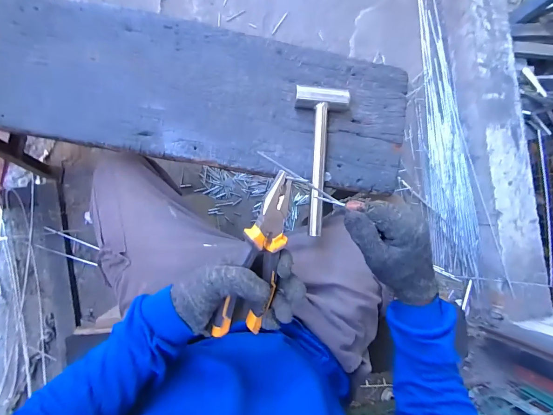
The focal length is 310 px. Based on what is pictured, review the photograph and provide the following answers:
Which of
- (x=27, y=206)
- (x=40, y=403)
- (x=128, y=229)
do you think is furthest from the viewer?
(x=27, y=206)

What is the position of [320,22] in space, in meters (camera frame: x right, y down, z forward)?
(0.146, -0.610, 1.017)

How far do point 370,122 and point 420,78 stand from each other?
625 millimetres

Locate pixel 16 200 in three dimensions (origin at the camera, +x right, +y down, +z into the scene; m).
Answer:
(-0.667, -0.019, 0.794)

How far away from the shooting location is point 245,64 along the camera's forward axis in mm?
551

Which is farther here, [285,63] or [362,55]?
[362,55]

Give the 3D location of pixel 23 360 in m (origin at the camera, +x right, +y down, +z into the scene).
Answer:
(-0.654, 0.396, 0.798)

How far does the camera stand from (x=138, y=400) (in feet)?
1.14

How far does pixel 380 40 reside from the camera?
1042 millimetres

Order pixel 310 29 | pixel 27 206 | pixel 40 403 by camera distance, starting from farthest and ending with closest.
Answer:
pixel 310 29 > pixel 27 206 > pixel 40 403

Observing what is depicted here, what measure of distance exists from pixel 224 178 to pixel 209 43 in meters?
0.43

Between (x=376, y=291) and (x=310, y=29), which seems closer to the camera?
(x=376, y=291)

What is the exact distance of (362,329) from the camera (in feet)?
1.73

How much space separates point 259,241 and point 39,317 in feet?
2.70

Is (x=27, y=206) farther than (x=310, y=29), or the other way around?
(x=310, y=29)

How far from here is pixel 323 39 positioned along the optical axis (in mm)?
1010

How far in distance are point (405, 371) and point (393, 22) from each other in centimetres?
109.3

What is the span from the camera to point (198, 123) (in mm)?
538

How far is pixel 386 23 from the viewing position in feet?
3.45

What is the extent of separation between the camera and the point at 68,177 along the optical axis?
34.76 inches

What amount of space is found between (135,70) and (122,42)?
2.15 inches

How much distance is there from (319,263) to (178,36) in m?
0.47

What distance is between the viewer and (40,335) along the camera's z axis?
0.81 meters
